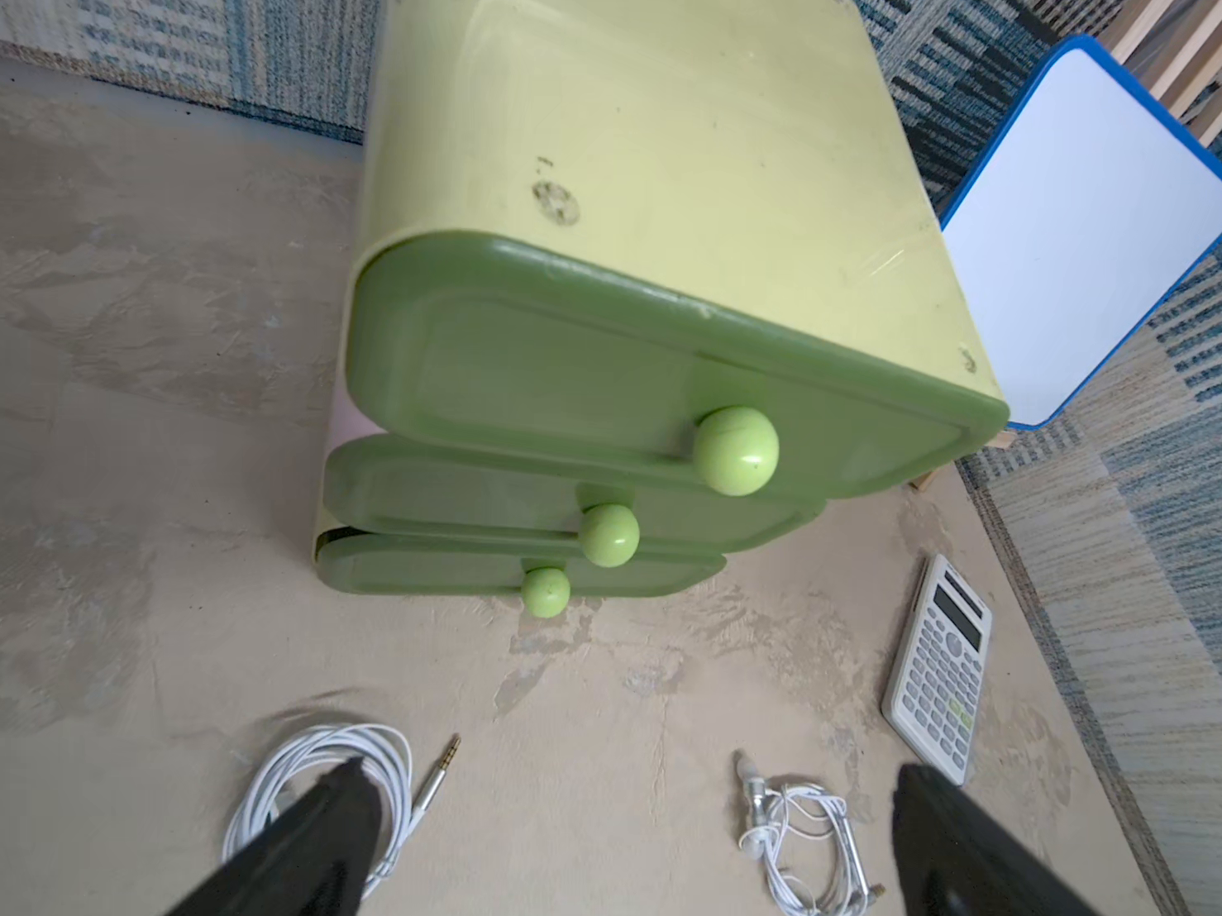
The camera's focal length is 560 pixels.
| the green knob at pixel column 735, row 441_width | 23 mm. |
| depth order the green knob at pixel column 735, row 441 vs the calculator at pixel column 939, row 672 - farther | The calculator. |
